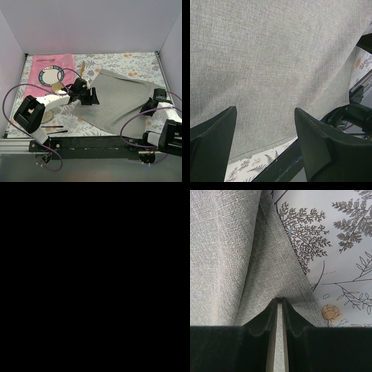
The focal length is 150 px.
the surface at x=191, y=6 depth estimate ... 128 millimeters.
camera-to-cloth at pixel x=254, y=57 distance ... 193 millimeters.
viewer distance to the surface at x=327, y=119 ... 417 millimeters.
the surface at x=346, y=65 depth value ... 382 millimeters.
farther item, the surface at x=282, y=65 vs the surface at x=209, y=75 ... The surface at x=282, y=65.
estimated depth of the surface at x=277, y=8 ... 192 millimeters.
camera range to the surface at x=331, y=173 ... 70 millimeters.
